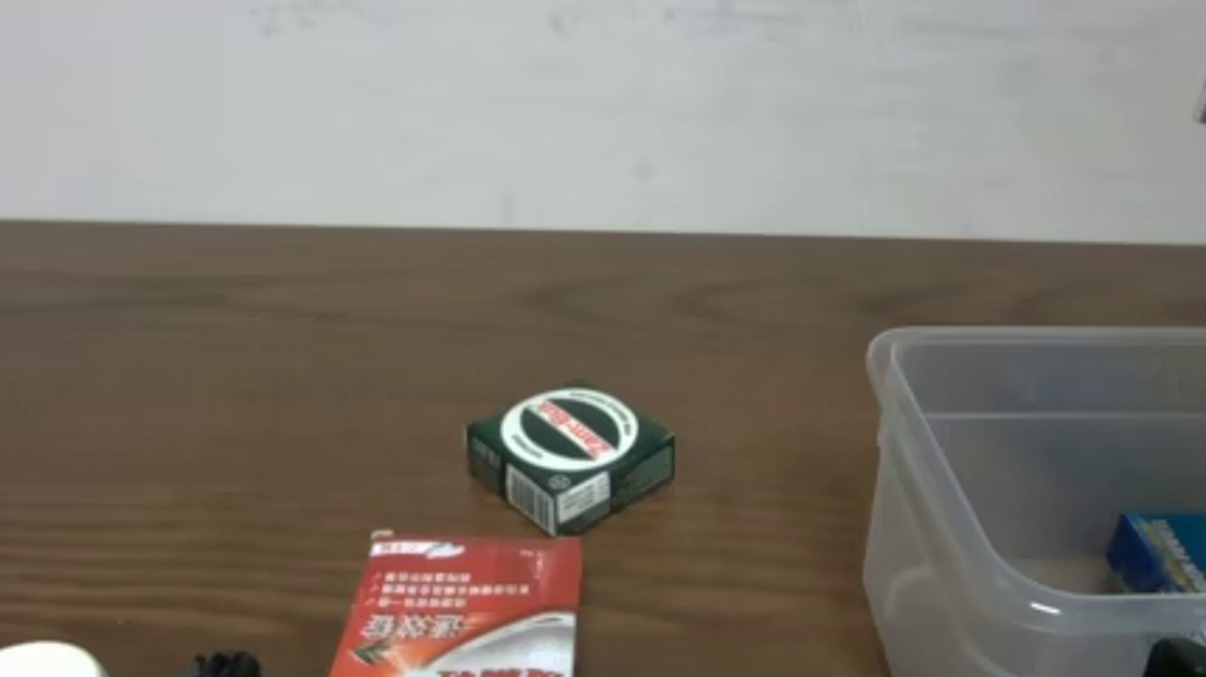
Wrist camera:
I need the width of the dark green Zam-Buk box.
(A) 6.9 cm
(B) 12.7 cm
Answer: A
Tell me the distance between the camera and the container.
(A) 33.1 cm
(B) 22.6 cm
Answer: A
I want to know how far the dark green Zam-Buk box located at <572, 453> is from the container located at <1058, 428>.
(A) 9.2 cm
(B) 36.4 cm
(C) 18.3 cm
(D) 72.2 cm
Answer: C
What's the distance to the dark green Zam-Buk box from the camera position?
(A) 36.3 cm
(B) 17.6 cm
(C) 74.6 cm
(D) 153.5 cm
Answer: A
